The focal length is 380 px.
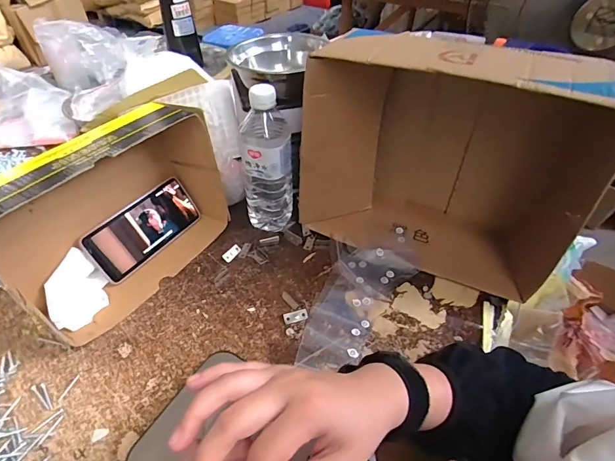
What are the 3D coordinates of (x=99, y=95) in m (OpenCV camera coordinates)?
(-0.437, -0.284, 0.777)

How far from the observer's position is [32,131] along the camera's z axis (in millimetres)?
744

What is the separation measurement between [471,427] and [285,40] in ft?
1.764

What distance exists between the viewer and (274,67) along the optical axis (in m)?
0.581

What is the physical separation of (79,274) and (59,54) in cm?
62.1

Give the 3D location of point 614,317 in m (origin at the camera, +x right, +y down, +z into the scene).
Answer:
(1.073, 0.307, 1.380)

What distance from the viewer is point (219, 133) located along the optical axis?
557 mm

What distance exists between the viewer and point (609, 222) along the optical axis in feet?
6.341

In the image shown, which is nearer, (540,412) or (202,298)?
(540,412)

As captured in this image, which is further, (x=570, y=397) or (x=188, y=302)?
(x=188, y=302)

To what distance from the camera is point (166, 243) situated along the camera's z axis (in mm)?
549

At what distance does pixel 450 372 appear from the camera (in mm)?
324

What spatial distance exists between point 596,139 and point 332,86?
0.880 feet

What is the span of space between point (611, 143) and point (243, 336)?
41.7cm

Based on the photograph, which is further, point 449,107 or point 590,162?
point 449,107

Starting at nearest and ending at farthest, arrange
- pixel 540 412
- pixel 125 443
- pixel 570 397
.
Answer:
pixel 570 397, pixel 540 412, pixel 125 443

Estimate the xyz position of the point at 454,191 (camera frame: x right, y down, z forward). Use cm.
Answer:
(21.5, -5.7, 56.8)

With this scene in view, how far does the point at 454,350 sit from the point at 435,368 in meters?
0.035

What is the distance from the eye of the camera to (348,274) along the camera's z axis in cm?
52.4

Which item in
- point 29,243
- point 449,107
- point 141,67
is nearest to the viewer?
point 29,243

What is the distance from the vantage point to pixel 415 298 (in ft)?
1.642

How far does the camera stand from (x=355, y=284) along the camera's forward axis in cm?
51.2

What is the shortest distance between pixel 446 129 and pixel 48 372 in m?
0.572
